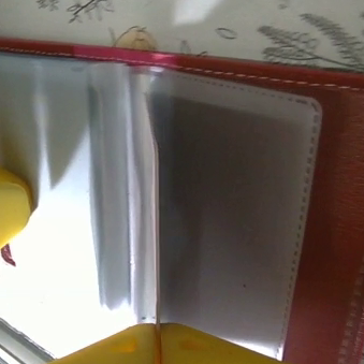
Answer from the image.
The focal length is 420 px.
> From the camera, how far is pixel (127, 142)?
127 mm.
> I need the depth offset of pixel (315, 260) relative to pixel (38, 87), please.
-32 mm.
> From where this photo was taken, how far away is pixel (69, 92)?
130 mm.
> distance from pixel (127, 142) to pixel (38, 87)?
38 mm.
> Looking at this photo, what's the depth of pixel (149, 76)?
118 mm.
